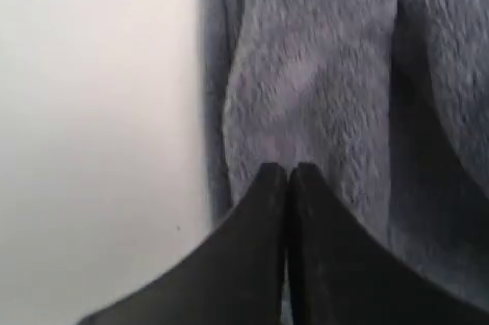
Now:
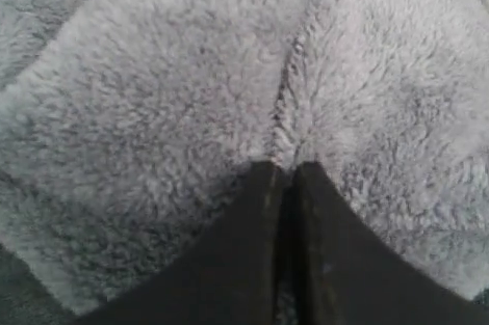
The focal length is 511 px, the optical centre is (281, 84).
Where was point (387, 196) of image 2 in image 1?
out of view
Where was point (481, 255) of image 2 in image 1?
out of view
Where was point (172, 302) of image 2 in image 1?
on the gripper
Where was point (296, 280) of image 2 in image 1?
on the gripper
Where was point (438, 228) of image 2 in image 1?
out of view
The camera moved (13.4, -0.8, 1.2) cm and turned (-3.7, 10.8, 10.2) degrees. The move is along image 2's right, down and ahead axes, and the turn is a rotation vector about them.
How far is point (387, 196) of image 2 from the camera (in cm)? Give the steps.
Match in image 1: out of view, so can't triangulate
Depth by eye ≈ 12.6 cm
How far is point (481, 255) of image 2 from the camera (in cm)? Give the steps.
Match in image 1: out of view, so can't triangulate
Depth by eye ≈ 13.3 cm
